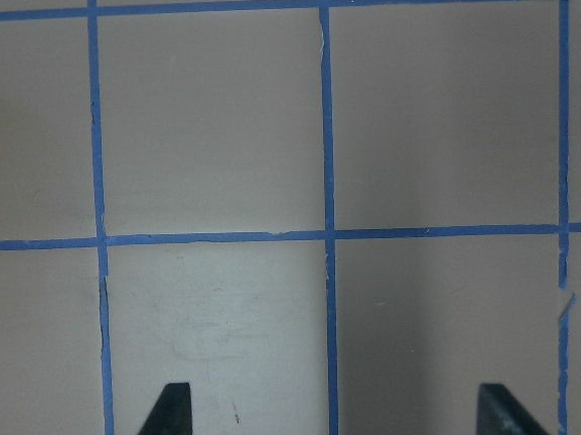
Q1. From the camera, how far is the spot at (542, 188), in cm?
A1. About 48.0cm.

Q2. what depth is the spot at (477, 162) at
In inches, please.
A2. About 18.9in.

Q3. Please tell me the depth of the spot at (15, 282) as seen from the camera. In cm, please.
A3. About 49.9cm.

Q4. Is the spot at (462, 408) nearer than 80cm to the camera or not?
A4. Yes.

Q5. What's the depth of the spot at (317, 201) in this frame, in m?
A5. About 0.487m.

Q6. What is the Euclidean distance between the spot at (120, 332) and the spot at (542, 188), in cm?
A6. About 46.5cm.

